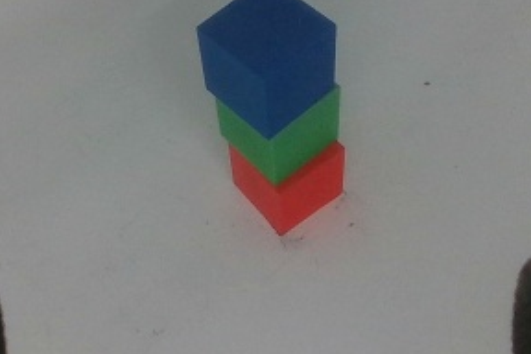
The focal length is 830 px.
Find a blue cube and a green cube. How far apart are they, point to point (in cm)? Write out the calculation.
Blue cube: at (266, 37), depth ≈ 40.5 cm
Green cube: at (279, 153), depth ≈ 44.9 cm
Offset across the image ≈ 5.9 cm
Depth offset = 44.9 − 40.5 = 4.4 cm
Straight-line distance = √(offset across the image² + depth offset²) = √(5.9² + 4.4²) = 7.4 cm
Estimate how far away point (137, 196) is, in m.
0.53
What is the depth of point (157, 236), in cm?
51.6
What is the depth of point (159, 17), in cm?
62.2
